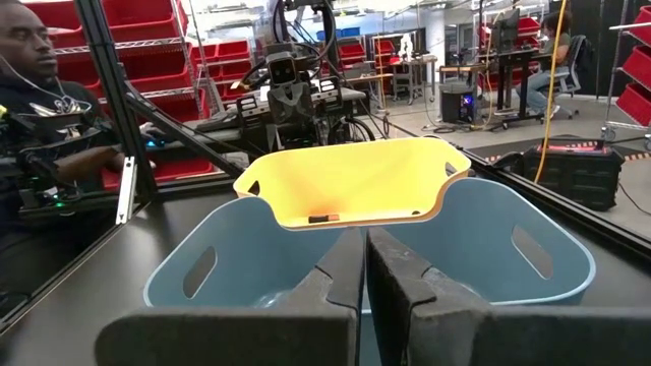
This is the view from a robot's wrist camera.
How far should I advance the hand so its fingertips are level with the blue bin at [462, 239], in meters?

About 0.198 meters along the axis.

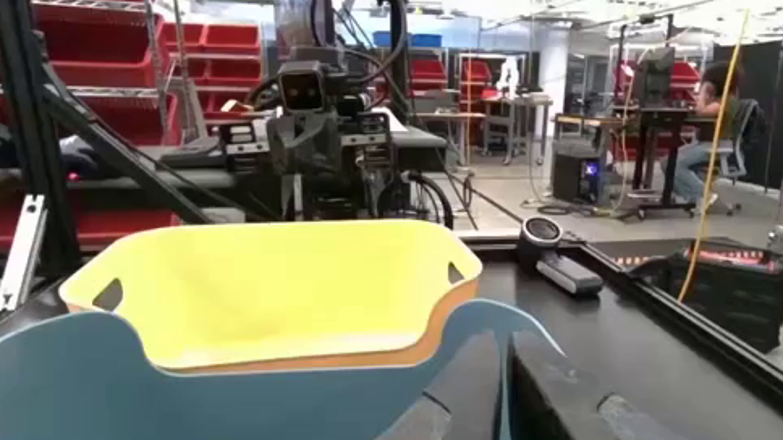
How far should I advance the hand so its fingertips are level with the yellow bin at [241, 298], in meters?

About 0.362 meters along the axis.

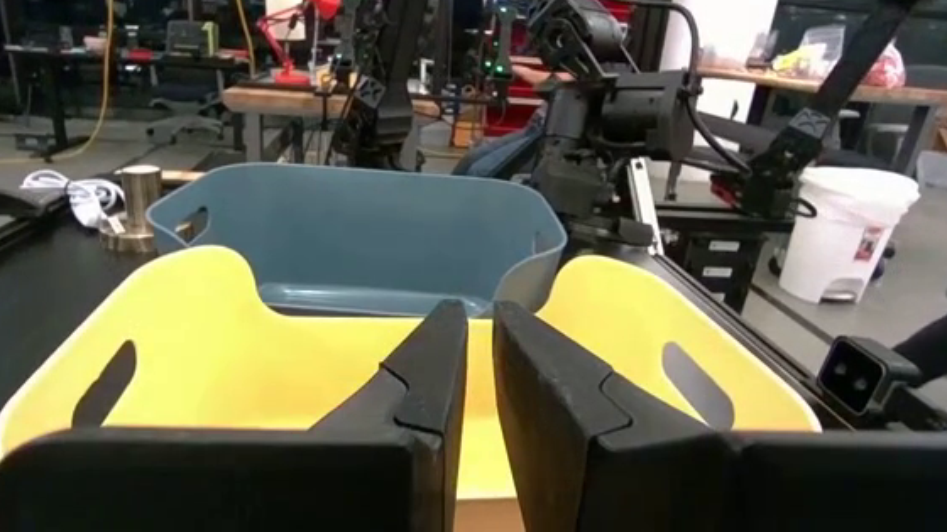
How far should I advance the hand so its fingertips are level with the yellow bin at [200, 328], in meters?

About 0.187 meters along the axis.

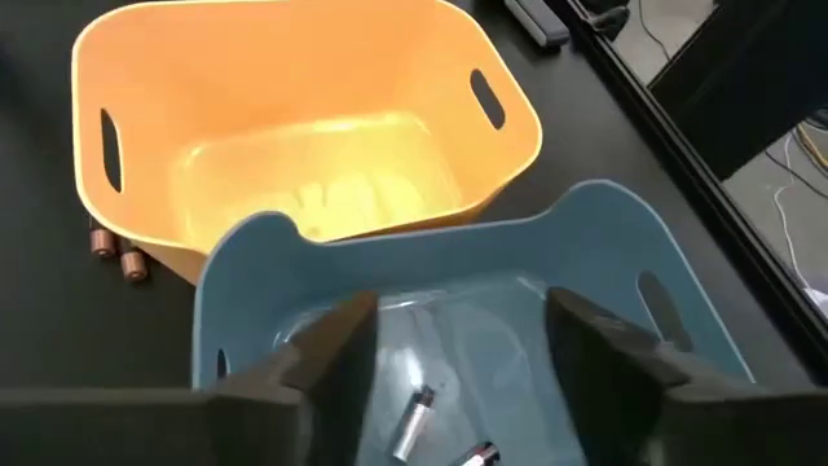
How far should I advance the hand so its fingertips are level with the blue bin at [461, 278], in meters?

About 0.219 meters along the axis.

